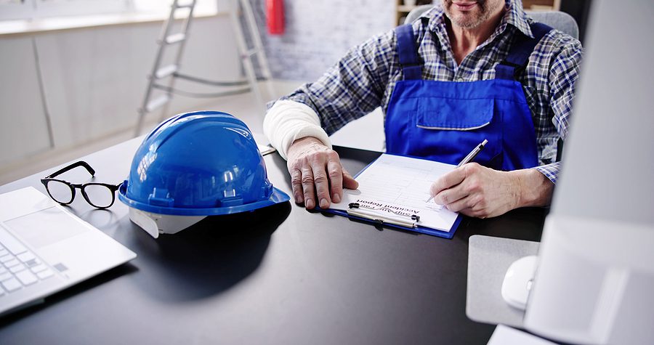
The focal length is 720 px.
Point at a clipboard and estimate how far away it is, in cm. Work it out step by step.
Position in the image: (398, 197)
Opposite edges: (318, 208), (461, 216)
Size in the image = sqrt((461 - 318)^2 + (216 - 208)^2) = 143 px
Actual size ≈ 23.8 cm
Distance from the camera = focal length * actual size / size in the image = 720 * 23.8 / 143 = 119.8 cm
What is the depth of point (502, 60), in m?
1.52
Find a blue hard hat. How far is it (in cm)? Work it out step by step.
Position in the image: (198, 169)
Opposite edges: (130, 171), (265, 166)
Size in the image = sqrt((265 - 130)^2 + (171 - 166)^2) = 135 px
Actual size ≈ 20.0 cm
Distance from the camera = focal length * actual size / size in the image = 720 * 20.0 / 135 = 106.7 cm
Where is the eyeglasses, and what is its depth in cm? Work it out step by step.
Position in the image: (87, 189)
Opposite edges: (41, 181), (115, 195)
Size in the image = sqrt((115 - 41)^2 + (195 - 181)^2) = 75 px
Actual size ≈ 12.7 cm
Distance from the camera = focal length * actual size / size in the image = 720 * 12.7 / 75 = 121.9 cm
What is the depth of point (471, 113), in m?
1.49
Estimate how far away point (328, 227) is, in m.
1.11
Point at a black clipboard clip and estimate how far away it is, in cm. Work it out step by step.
Position in the image: (381, 218)
Opposite edges: (348, 208), (417, 222)
Size in the image = sqrt((417 - 348)^2 + (222 - 208)^2) = 70 px
Actual size ≈ 11.1 cm
Distance from the camera = focal length * actual size / size in the image = 720 * 11.1 / 70 = 114.2 cm
